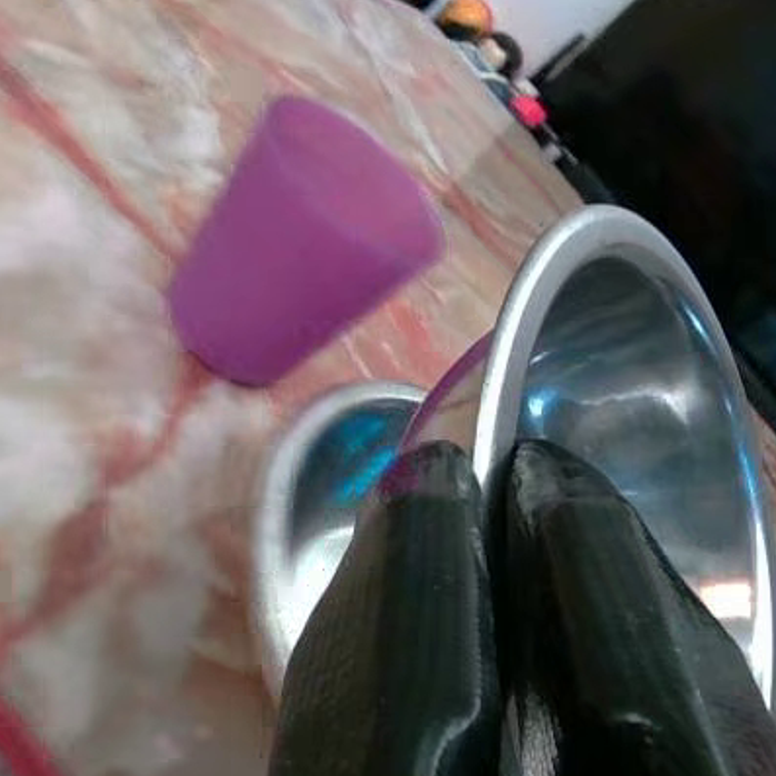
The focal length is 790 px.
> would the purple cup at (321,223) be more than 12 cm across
no
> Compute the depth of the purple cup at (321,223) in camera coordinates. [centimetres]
23.4 cm
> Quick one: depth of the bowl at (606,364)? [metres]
0.177 m
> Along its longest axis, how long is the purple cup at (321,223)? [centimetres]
9.7 cm
